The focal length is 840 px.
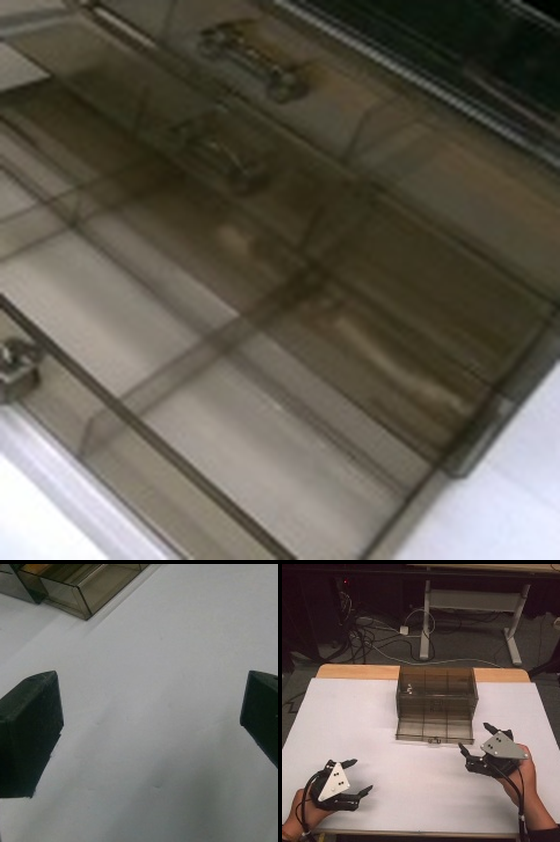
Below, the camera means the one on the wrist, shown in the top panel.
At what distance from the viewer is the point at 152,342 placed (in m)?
0.263

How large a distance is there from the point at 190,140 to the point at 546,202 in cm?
10.8

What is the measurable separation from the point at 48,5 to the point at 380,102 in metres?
0.126

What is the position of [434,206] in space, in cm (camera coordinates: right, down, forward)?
(4.3, -2.1, 23.7)

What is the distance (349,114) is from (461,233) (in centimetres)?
4.6

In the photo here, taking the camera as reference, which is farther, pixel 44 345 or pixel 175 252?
pixel 175 252

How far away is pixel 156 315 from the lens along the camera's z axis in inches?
10.72

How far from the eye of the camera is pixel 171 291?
28.3 centimetres

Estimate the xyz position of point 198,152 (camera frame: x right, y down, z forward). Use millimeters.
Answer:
(-26, -40, 264)

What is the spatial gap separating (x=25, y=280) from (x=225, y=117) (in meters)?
0.082

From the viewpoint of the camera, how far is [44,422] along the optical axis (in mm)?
224

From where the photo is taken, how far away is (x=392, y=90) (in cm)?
22.9

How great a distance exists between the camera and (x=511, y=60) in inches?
12.78

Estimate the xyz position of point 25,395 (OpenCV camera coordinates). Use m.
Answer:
(-0.069, 0.031, 0.224)

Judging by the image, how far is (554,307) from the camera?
0.230 m

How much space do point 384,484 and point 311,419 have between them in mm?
29

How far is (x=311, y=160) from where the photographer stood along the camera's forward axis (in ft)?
0.819

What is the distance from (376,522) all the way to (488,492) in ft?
0.155

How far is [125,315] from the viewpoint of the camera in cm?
26.7
